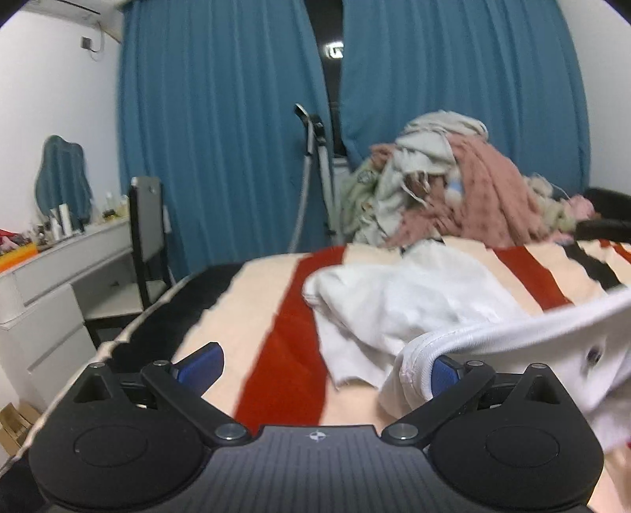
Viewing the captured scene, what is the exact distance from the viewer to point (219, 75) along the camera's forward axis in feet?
4.472

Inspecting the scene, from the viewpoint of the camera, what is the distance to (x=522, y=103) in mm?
1250

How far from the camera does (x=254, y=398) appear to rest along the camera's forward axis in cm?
29.5

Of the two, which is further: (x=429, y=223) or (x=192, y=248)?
(x=192, y=248)

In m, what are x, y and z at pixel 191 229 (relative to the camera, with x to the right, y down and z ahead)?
(-0.757, -0.273, 1.645)

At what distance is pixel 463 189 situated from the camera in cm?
98.9

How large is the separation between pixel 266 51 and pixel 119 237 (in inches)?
50.86

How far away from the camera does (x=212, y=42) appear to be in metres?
1.291

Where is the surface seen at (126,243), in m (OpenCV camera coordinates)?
(-0.989, -0.162, 1.288)

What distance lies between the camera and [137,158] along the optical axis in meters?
1.528

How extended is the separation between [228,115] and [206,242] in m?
0.757

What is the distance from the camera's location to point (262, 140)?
1.476 metres

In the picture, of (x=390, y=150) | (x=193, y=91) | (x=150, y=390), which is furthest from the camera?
(x=193, y=91)

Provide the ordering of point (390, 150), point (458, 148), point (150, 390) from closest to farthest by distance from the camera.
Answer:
point (150, 390) → point (458, 148) → point (390, 150)

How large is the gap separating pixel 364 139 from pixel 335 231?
52.7cm

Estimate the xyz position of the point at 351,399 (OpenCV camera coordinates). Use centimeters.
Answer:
(3.2, 12.3, 27.3)

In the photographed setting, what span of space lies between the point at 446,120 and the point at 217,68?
1.299 metres

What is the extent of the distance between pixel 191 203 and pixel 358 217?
0.980m

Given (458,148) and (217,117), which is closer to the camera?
(458,148)

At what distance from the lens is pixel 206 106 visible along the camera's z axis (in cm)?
142.5

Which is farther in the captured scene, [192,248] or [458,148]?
[192,248]

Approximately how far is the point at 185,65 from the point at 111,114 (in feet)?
2.147

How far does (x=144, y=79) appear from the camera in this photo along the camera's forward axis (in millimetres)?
1365
